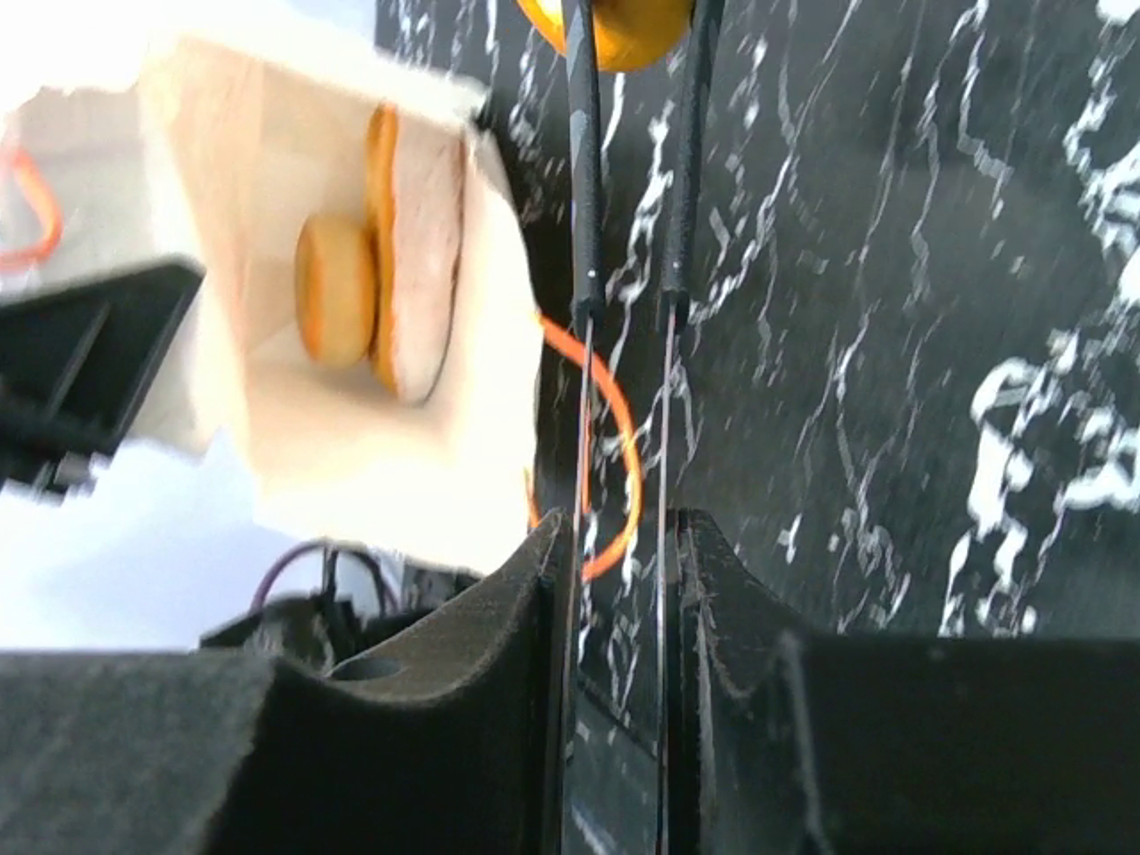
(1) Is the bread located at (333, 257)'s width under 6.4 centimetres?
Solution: yes
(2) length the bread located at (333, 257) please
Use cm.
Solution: ~8.0 centimetres
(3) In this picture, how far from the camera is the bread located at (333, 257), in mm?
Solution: ~403 millimetres
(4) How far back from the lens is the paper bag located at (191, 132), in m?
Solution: ~0.312 metres
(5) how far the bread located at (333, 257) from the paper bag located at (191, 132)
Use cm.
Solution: ~9.8 centimetres
